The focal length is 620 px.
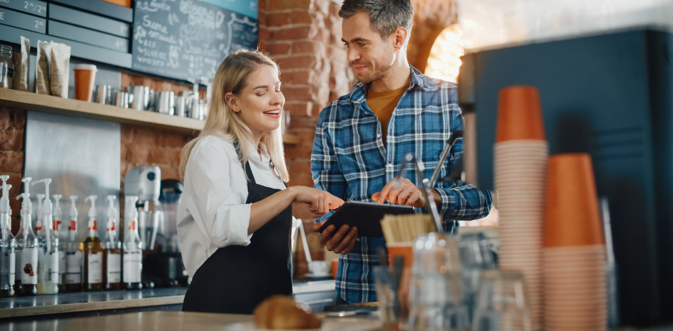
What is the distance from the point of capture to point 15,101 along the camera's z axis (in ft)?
7.55

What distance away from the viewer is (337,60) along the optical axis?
11.8 ft

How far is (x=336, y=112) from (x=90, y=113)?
1.06 m

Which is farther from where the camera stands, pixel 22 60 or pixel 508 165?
pixel 22 60

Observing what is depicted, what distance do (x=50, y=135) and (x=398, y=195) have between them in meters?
1.64

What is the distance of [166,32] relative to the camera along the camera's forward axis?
10.0 feet

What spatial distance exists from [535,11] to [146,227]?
2.19 meters

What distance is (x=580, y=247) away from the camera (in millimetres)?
792

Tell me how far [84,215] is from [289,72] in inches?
54.2

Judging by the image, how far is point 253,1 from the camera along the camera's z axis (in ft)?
11.5

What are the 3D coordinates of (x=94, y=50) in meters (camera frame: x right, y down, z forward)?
(-1.06, -0.50, 2.71)

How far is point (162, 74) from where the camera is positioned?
119 inches

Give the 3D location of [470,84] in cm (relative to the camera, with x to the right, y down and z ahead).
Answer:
(23, -14, 108)

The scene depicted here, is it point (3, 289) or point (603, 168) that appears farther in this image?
point (3, 289)

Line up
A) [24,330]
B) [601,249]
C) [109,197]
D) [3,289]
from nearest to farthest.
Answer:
[601,249] → [24,330] → [3,289] → [109,197]

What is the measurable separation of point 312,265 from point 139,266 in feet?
3.20

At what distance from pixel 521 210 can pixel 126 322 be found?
28.8 inches

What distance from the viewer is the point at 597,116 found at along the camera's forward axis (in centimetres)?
94

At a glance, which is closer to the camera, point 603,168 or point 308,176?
point 603,168

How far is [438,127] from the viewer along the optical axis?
210 centimetres

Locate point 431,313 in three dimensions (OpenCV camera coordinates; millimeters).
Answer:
(121, 189, 785)

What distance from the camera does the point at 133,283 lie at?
8.50ft

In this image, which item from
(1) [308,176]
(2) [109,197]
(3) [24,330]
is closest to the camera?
(3) [24,330]
